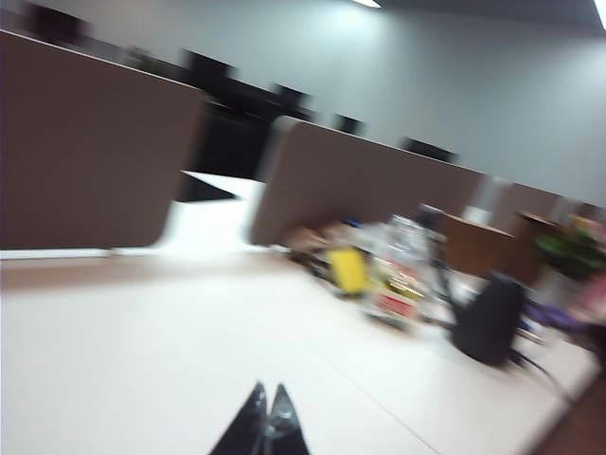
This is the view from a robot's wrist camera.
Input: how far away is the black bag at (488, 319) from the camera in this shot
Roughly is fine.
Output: 89 centimetres
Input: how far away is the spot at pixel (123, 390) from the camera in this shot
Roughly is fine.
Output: 51 centimetres
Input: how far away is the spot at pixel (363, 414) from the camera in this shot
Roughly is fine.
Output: 61 centimetres
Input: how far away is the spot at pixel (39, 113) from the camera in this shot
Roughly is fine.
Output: 62 centimetres
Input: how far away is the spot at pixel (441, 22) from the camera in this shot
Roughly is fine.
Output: 311 centimetres
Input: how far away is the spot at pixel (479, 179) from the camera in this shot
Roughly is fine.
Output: 156 centimetres
